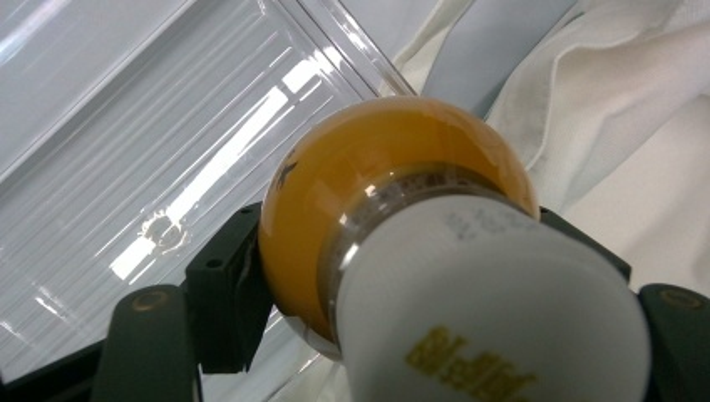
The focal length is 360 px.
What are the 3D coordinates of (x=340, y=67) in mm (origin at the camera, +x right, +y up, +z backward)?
(-8, 72, -195)

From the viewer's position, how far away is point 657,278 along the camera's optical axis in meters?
0.225

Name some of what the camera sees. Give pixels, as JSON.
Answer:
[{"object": "light bulb", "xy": [394, 218]}]

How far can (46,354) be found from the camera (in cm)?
20.3

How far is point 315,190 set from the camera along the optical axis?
84 millimetres

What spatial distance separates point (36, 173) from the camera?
187 mm

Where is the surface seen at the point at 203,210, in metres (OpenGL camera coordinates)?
(-0.083, -0.005, -0.199)

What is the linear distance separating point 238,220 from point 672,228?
25.8 cm

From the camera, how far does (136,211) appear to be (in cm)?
19.6

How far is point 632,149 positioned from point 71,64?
0.262m

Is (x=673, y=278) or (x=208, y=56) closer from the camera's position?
(x=208, y=56)

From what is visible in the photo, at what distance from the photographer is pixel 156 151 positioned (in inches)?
7.55

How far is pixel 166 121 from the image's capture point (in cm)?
19.0

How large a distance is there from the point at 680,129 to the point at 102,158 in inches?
12.91

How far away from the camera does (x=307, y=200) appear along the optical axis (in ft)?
0.277

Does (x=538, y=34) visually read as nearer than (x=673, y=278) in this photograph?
Yes

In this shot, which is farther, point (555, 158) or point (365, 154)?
point (555, 158)
